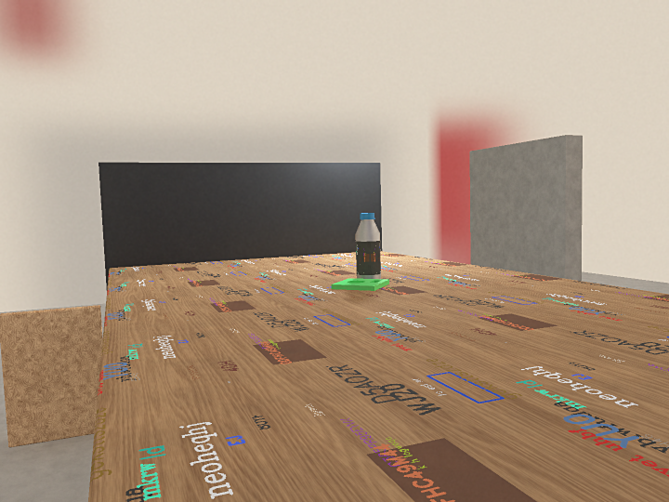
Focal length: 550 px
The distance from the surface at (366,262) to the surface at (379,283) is 8.5 cm.
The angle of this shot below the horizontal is 5°.
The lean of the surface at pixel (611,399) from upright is 90°.
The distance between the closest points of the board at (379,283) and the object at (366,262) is 0.9 cm.
